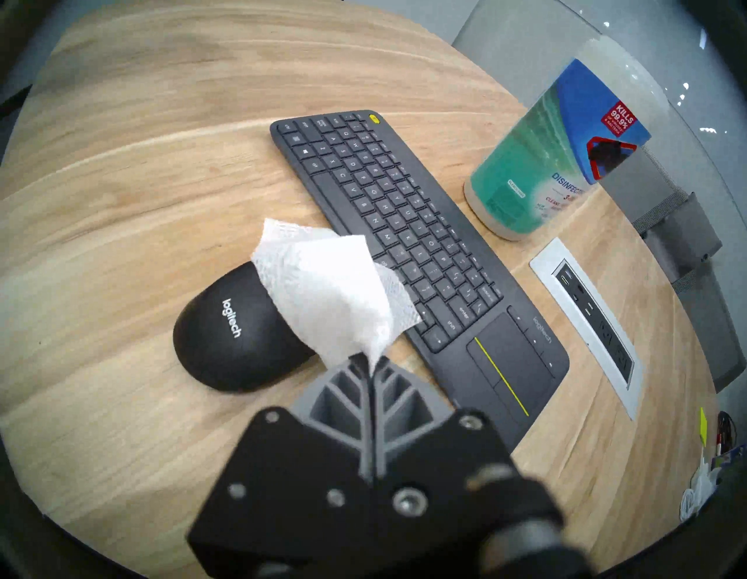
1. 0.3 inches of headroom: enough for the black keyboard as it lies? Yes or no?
no
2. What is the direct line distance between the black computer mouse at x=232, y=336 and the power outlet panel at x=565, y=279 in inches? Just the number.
15.5
